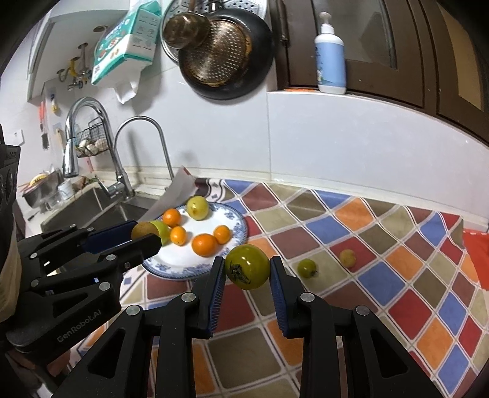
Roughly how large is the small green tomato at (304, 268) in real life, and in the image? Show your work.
Real size ≈ 3.0 cm
Endpoints: (296, 269), (317, 267)
Apparent size = sqrt((317 - 296)^2 + (269 - 267)^2) = 21 px
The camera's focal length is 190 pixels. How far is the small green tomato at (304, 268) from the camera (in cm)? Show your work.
Distance = focal length * real size / apparent size = 190 * 3.0 / 21 = 27.1 cm
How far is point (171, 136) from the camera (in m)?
0.480
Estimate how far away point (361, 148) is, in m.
0.313
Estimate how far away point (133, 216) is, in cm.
47.8
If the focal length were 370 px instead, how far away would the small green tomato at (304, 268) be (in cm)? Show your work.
Distance = focal length * real size / apparent size = 370 * 3.0 / 21 = 52.9 cm
